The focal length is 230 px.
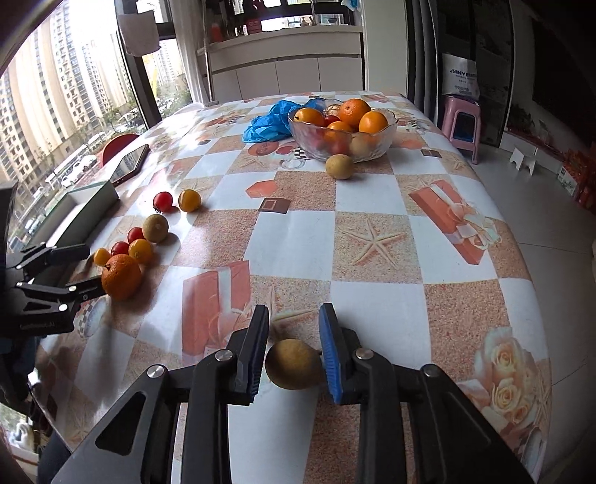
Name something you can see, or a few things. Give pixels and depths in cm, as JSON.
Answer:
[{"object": "pink stool", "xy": [464, 125], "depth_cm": 106.4}, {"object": "tan round fruit", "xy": [293, 364], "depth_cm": 9.3}, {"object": "blue plastic bag", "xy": [270, 125], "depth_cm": 28.2}]

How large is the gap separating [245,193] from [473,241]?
0.21m

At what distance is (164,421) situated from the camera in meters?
0.05

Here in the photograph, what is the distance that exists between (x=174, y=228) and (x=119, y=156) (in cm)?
45.9

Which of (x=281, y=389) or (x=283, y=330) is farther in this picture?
(x=283, y=330)

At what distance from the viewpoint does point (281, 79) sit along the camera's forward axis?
123.1 centimetres

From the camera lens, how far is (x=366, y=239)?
16.2cm

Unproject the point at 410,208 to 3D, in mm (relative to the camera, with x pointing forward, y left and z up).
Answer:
(177, -102, 40)

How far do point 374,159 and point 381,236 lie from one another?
114 millimetres

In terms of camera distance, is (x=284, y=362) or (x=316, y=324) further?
(x=316, y=324)

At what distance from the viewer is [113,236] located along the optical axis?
21.0 centimetres

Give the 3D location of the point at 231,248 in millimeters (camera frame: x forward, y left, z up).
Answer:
(172, 47, 5)

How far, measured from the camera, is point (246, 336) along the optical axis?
89 mm

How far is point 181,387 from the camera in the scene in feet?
0.20

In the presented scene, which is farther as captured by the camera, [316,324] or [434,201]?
[434,201]

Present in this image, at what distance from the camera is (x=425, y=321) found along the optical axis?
0.382 ft

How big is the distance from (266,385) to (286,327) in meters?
0.04

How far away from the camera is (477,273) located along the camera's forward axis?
0.12 m
